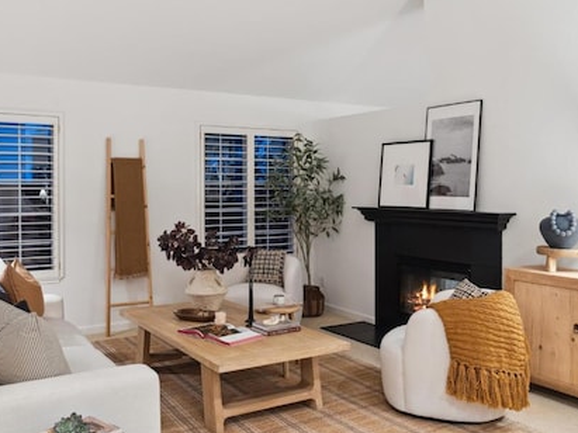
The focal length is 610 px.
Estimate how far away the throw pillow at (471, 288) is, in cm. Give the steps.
Opposite edges: (452, 292), (488, 292)
Physical span ≈ 22.3 cm
Span in the image = 488 − 452 = 36 px
Depth = focal length × physical span / span in the image = 610 × 22.3 / 36 = 377.9 cm
